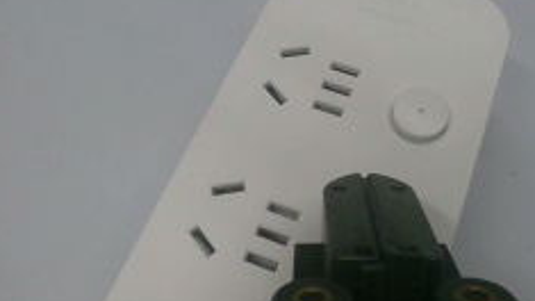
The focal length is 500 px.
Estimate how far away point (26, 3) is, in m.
0.179
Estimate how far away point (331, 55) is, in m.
0.131
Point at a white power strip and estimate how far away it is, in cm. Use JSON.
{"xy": [356, 90], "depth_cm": 12.6}
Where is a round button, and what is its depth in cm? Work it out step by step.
Position in the image: (420, 110)
Edge pixels: (392, 115), (449, 115)
Size in the image = 449 - 392 = 57 px
True size: about 1.4 cm
Distance from the camera = focal length * true size / size in the image = 500 * 1.4 / 57 = 12.3 cm
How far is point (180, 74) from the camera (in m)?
0.166
